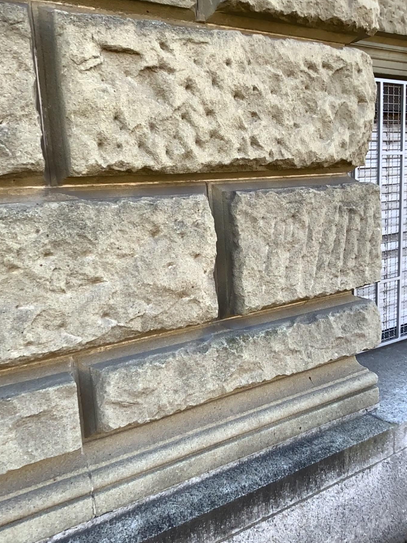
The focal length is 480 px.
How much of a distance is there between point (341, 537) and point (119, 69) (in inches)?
74.4

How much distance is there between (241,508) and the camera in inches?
63.6

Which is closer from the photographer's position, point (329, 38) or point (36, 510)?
point (36, 510)

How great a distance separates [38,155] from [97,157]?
161 mm

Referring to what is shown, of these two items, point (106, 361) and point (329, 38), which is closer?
point (106, 361)

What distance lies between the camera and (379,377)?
7.99 feet

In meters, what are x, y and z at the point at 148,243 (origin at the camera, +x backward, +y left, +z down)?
(-1.45, 0.16, -0.08)

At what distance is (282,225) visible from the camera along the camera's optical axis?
5.64ft

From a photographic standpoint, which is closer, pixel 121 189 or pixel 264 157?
pixel 121 189

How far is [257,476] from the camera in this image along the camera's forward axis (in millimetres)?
1678

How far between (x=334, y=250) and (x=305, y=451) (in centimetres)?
77

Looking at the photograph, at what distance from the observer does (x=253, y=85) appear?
5.25 feet

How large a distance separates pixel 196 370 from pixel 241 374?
0.19 m

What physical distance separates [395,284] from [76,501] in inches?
91.0

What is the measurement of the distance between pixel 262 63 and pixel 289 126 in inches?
9.1

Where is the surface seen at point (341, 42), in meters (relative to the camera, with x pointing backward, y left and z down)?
(-1.88, -0.54, -0.90)

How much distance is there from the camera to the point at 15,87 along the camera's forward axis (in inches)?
48.3

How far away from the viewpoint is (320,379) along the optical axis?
1978mm

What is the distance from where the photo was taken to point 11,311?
1.27 meters

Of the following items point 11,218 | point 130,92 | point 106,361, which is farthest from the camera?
point 106,361

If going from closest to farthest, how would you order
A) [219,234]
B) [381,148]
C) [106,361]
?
[106,361], [219,234], [381,148]

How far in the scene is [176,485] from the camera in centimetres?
163

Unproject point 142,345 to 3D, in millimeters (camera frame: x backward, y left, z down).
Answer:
(-1563, 198, 240)
